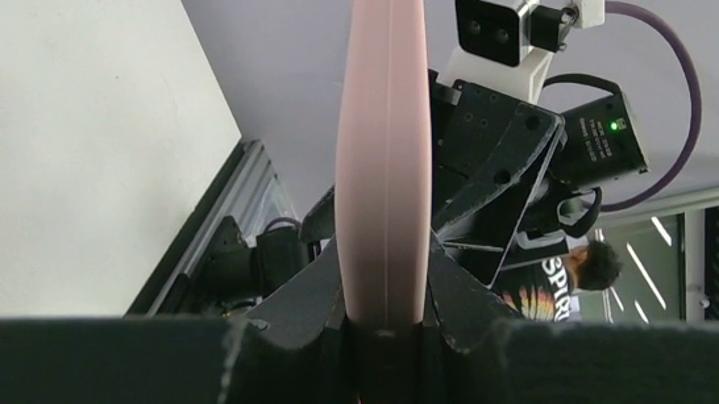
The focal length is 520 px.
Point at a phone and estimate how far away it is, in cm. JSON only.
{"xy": [382, 104], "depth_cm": 6.8}
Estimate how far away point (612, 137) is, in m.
0.325
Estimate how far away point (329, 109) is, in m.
0.858
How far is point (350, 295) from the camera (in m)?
0.073
